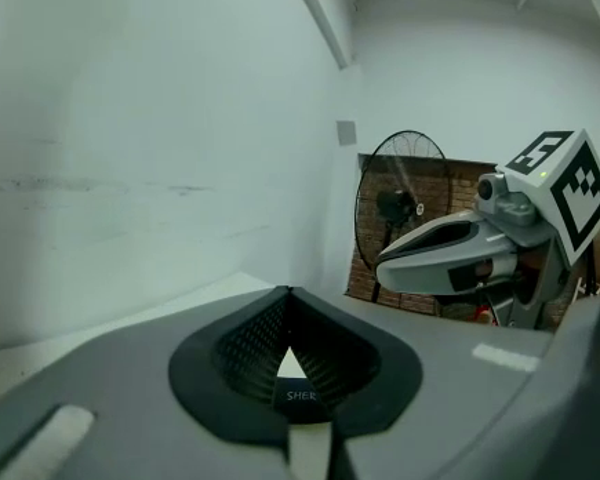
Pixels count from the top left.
> Determine whether the spot at x=126, y=104 is positioned farther from the camera than the spot at x=382, y=127. Write 1 for yes and 0 for no.
0
> Give me the depth of the spot at x=214, y=268. Use metres.
0.606
> Find out if the spot at x=265, y=18 is farther than 0.2 m from the camera
Write 1 for yes and 0 for no.
1
> Tell me how far it is between the spot at x=265, y=18 and the spot at x=382, y=127. Use metres.
1.169
